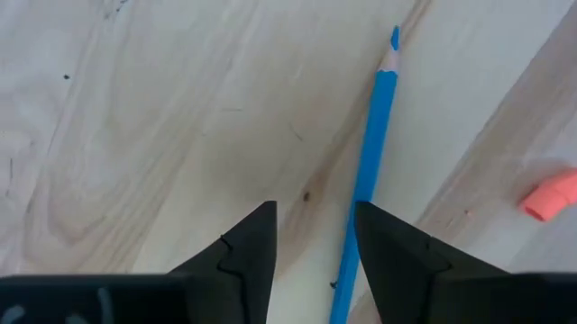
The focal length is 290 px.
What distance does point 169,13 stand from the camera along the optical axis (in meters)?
0.097

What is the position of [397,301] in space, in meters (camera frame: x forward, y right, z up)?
(0.073, 0.027, -0.034)

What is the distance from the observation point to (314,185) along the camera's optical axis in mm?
113

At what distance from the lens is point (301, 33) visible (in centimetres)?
9.8

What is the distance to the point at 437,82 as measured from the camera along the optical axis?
0.102 meters

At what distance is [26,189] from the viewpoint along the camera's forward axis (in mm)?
114

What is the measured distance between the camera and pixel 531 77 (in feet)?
0.333

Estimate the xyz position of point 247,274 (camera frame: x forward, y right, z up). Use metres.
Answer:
(0.061, -0.009, -0.023)

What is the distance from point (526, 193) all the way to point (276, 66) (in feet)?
0.355

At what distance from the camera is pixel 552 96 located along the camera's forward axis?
10.3 centimetres

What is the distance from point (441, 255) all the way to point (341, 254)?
60 millimetres

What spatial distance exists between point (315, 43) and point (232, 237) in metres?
0.069

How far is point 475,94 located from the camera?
103mm

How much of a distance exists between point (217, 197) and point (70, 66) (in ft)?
0.228

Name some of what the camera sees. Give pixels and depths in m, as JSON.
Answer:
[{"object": "blue pencil", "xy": [369, 171], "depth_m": 0.110}, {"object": "pink-red eraser", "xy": [550, 194], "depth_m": 0.107}]
